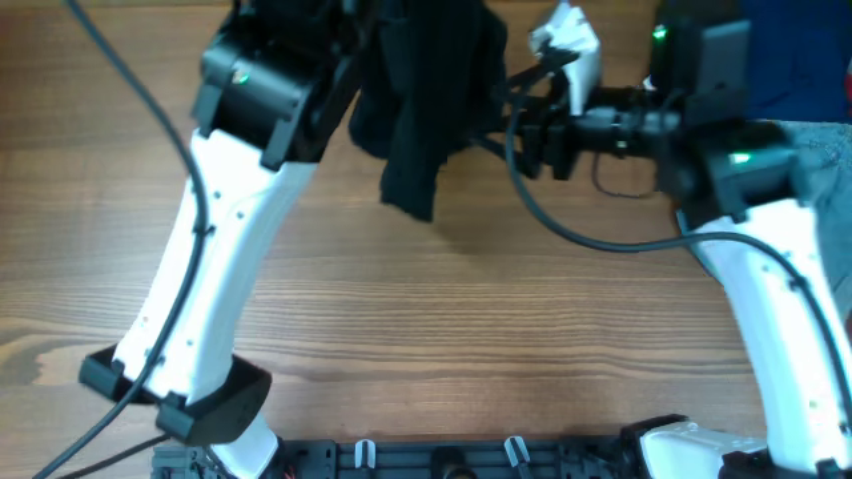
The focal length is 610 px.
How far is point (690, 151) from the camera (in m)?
0.43
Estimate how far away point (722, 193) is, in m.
0.42
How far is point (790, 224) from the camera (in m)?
0.42
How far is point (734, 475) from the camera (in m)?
0.46
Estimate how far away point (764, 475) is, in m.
0.41
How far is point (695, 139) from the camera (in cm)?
43.8
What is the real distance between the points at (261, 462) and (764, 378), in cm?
49.9
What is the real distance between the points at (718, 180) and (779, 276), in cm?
7.6
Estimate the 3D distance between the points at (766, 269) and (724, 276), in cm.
3.7
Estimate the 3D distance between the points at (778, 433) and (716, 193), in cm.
17.0
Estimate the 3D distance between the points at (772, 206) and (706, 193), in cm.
4.4
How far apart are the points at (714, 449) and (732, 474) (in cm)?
8.8
